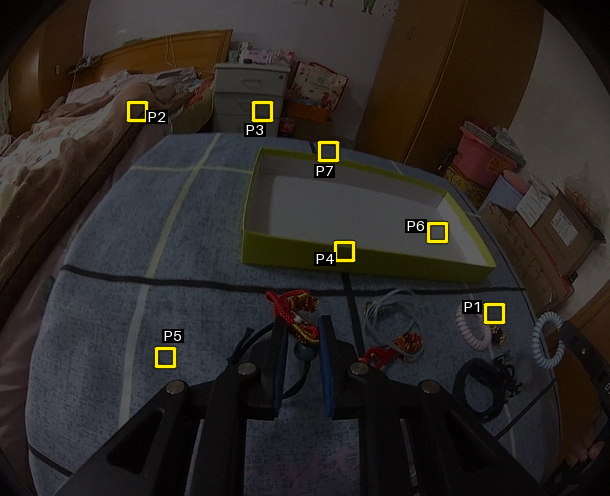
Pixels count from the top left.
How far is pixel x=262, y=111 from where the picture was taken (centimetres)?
106.6 cm

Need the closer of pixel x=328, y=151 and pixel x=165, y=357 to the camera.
Pixel x=165, y=357

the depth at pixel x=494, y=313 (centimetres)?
20.0 cm

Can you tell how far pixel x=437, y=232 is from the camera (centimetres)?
26.7 cm

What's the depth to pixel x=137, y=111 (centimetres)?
44.8 cm

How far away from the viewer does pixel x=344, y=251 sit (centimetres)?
16.7 cm

